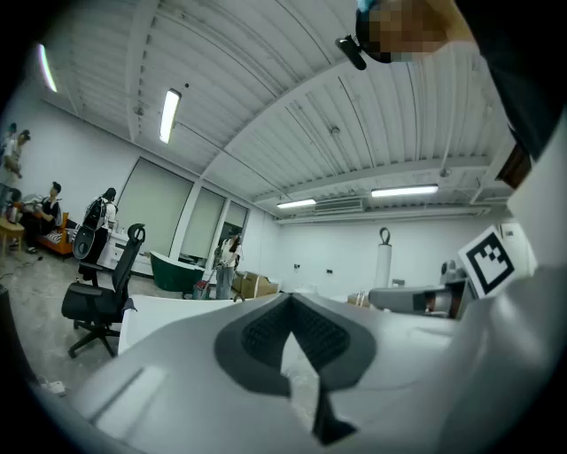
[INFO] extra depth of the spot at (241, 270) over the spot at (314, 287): 52 cm
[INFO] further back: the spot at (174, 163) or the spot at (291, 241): The spot at (291, 241)
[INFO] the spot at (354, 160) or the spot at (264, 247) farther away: The spot at (264, 247)
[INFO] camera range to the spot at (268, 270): 453 cm
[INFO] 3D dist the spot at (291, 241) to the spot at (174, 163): 409 cm
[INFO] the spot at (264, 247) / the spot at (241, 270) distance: 109 cm
